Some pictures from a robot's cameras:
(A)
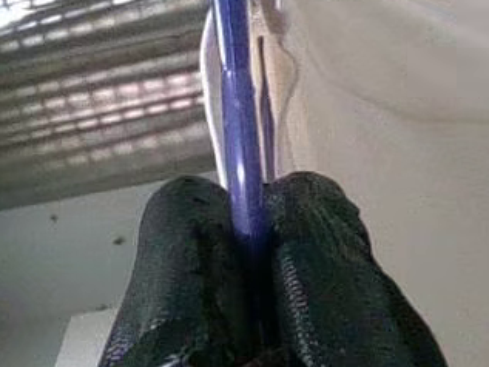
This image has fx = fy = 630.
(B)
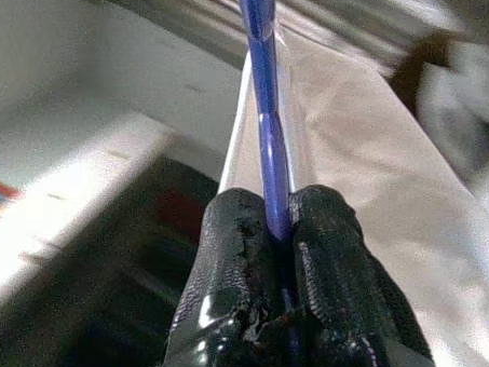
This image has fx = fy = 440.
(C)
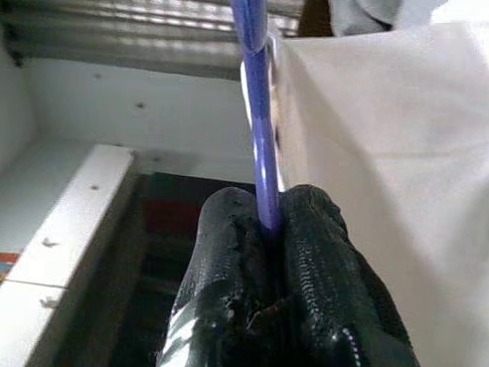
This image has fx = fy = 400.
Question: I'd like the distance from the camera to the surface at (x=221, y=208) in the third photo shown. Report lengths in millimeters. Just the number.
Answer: 80

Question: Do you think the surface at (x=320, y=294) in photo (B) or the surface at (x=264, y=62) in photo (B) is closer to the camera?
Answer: surface at (x=320, y=294) in photo (B)

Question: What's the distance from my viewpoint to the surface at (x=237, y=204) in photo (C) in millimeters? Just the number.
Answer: 81

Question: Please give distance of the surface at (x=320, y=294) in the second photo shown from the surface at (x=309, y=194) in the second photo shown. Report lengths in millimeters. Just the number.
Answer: 26

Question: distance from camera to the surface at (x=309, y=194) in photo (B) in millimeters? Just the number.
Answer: 86

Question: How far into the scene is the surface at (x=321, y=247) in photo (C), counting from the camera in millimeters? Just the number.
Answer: 68

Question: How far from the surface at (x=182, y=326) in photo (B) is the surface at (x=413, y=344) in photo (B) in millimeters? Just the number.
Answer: 33

